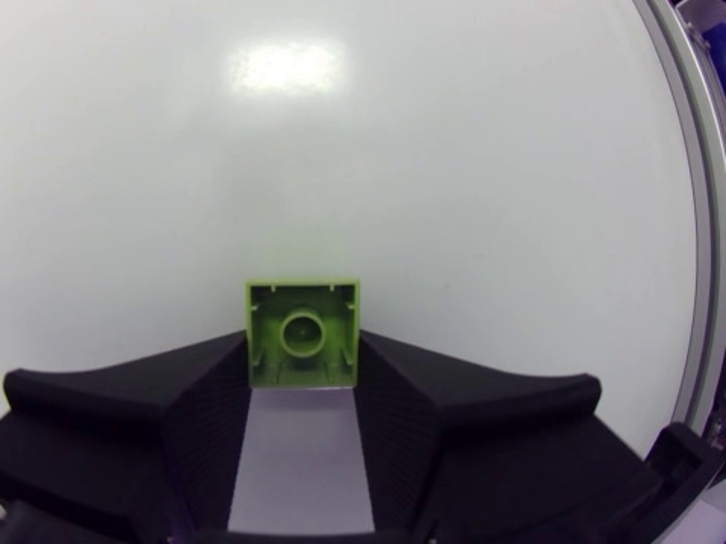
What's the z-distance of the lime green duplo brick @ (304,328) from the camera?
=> 4.0 inches.
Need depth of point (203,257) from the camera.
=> 4.3 inches.
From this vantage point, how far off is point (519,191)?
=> 5.1 inches.
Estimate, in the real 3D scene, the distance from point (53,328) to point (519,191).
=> 7.9 inches.
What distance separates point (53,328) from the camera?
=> 3.8 inches.
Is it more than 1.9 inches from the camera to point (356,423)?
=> Yes.
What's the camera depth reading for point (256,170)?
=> 4.3 inches.
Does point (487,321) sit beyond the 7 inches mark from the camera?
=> No.
